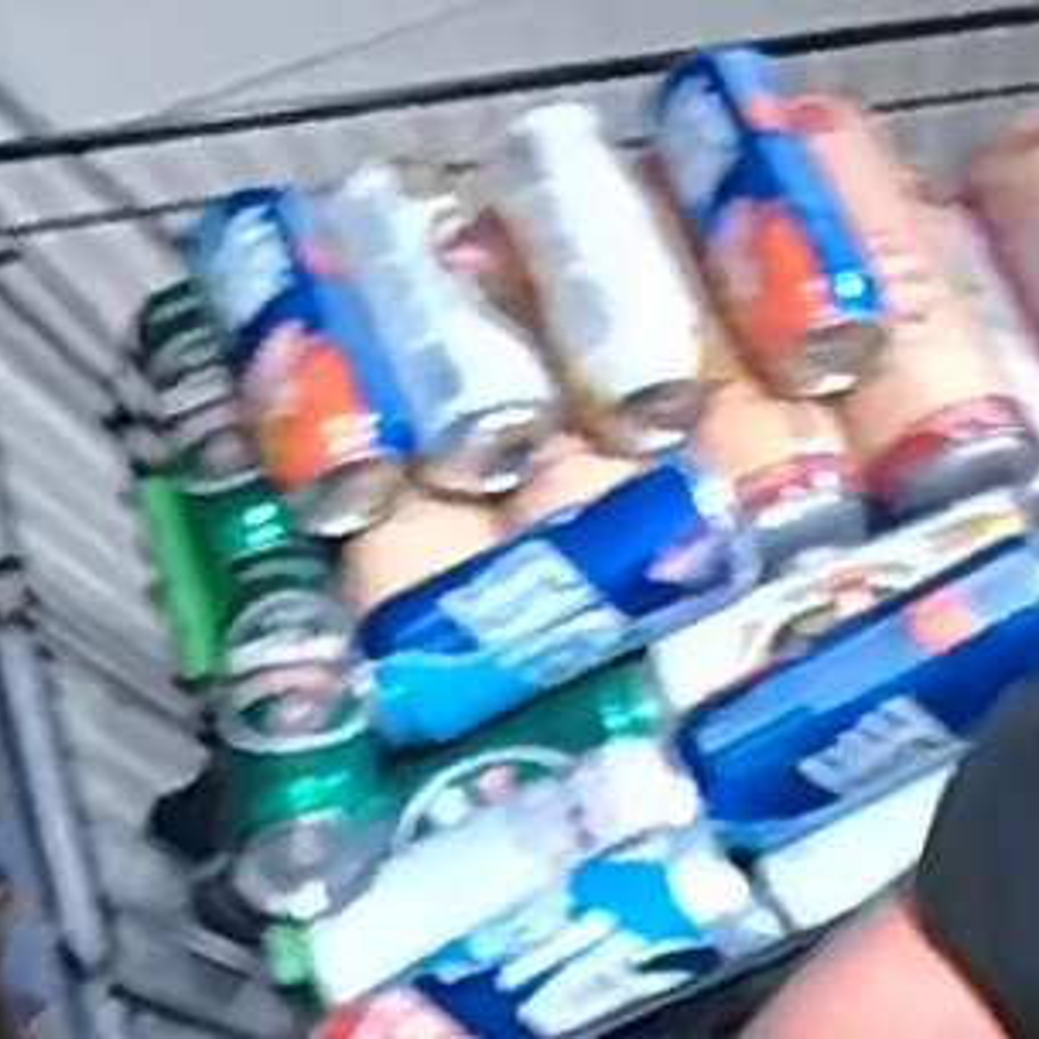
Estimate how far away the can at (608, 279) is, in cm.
88.3
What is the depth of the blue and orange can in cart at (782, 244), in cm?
87.5
